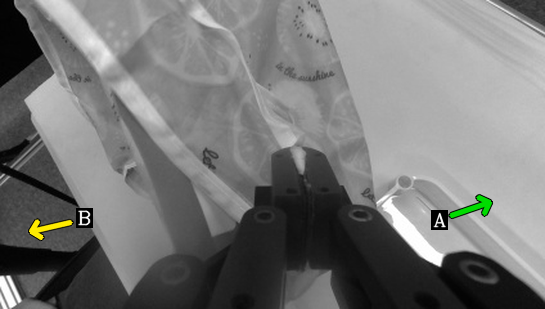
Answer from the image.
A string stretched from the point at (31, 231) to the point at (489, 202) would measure 1.532 m.
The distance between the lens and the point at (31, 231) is 1.159 m.
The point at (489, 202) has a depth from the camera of 0.291 m.
